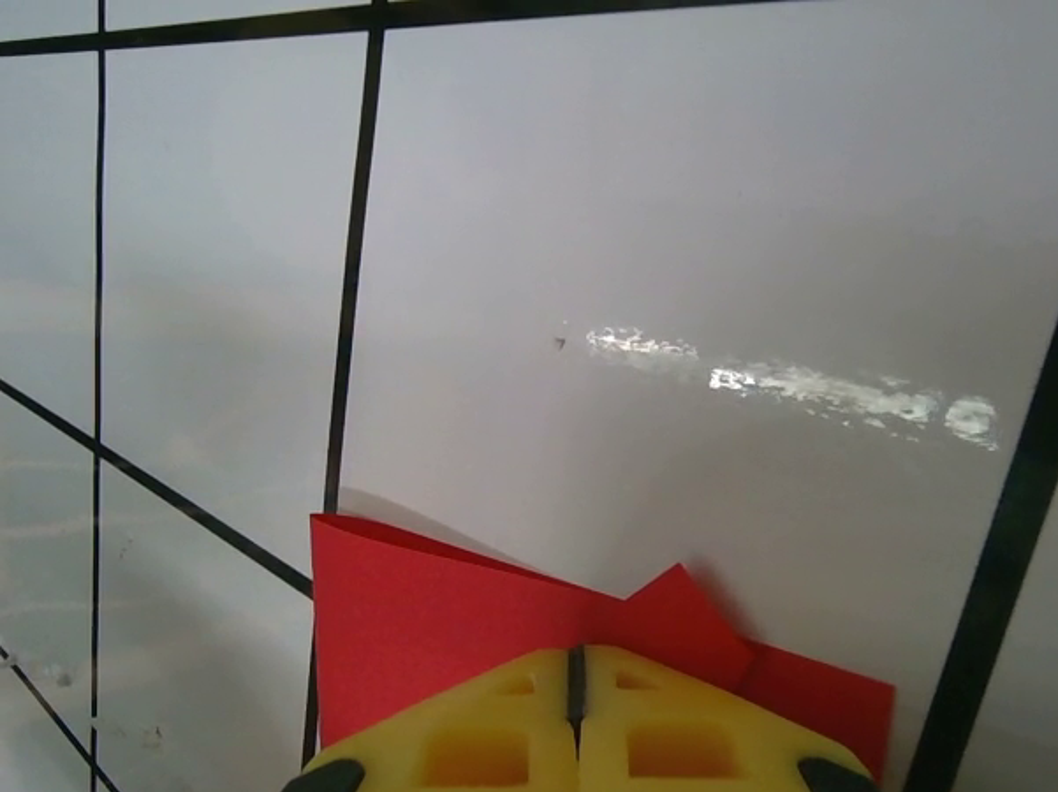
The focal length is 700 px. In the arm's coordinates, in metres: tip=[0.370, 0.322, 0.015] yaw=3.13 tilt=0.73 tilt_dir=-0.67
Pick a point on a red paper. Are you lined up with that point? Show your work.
Red paper: at (419, 615)
Going straight down, the gripper lands at: (590, 678)
Error right in the image: about -0.030 m
Error up in the image: about 0.005 m
Image right, in the arm's axes = (cos(yaw), sin(yaw)) = (cos(3.13), sin(3.13)) = (-1.000, 0.012)
Image up, in the arm's axes = (-sin(yaw), cos(yaw)) = (-0.012, -1.000)
Move = error right * image right + error up * image up = -0.030 * (-1.000, 0.012) + 0.005 * (-0.012, -1.000) = (0.030, -0.005) m
Goal = tip + move = (0.370, 0.322) + (0.030, -0.005) = (0.400, 0.317) m
Distance to move = sqrt(0.030^2 + (-0.005)^2) = 0.030 m
Lined up (within 0.02 m)? 0.030 >= 0.02, so no
